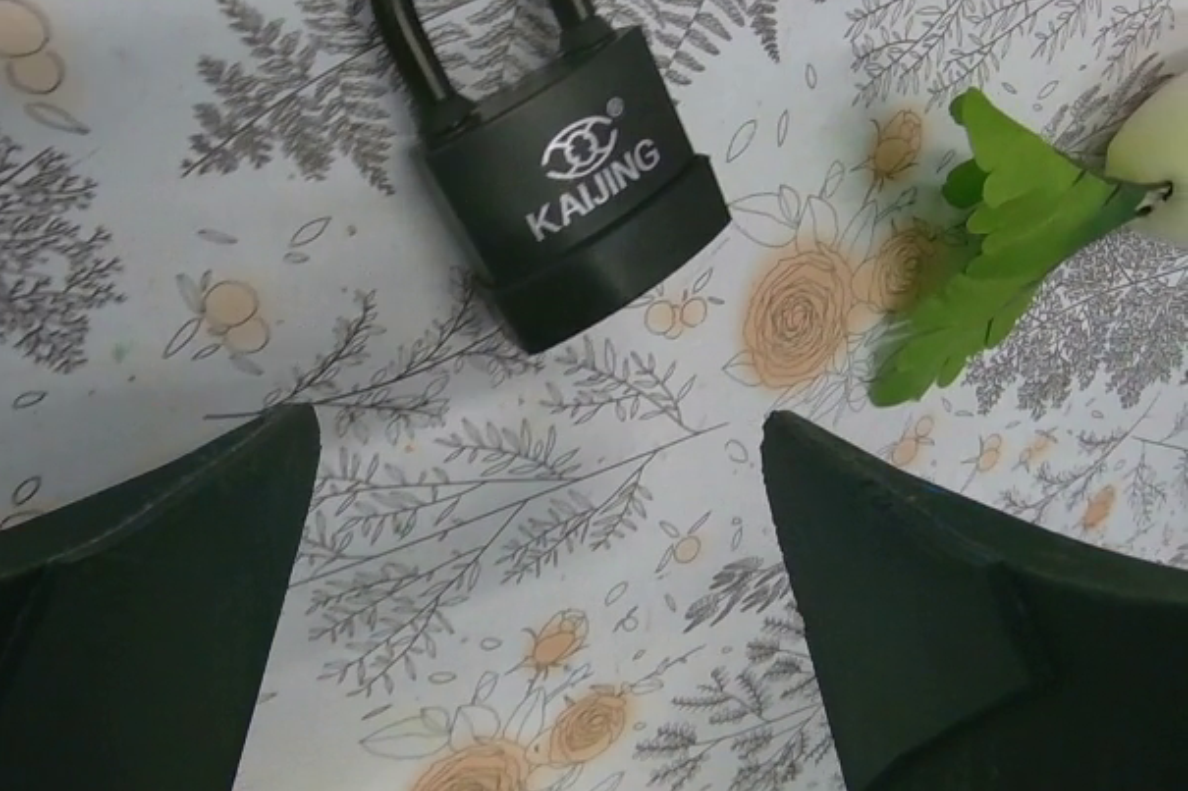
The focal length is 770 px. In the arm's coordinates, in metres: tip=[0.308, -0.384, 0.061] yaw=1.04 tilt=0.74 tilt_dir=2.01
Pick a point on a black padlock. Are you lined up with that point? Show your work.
Black padlock: at (580, 195)
Where the gripper would land if it went straight down: (463, 367)
Error right in the image: about 0.015 m
Error up in the image: about 0.042 m
Image right, in the arm's axes = (cos(yaw), sin(yaw)) = (cos(1.04), sin(1.04)) = (0.506, 0.862)
Image up, in the arm's axes = (-sin(yaw), cos(yaw)) = (-0.862, 0.506)
Move = error right * image right + error up * image up = 0.015 * (0.506, 0.862) + 0.042 * (-0.862, 0.506) = (-0.029, 0.034) m
Target = tip + move = (0.308, -0.384) + (-0.029, 0.034) = (0.279, -0.350) m
Length of the move = sqrt((-0.029)^2 + 0.034^2) = 0.045 m
Lined up (within 0.02 m)? 0.045 >= 0.02, so no
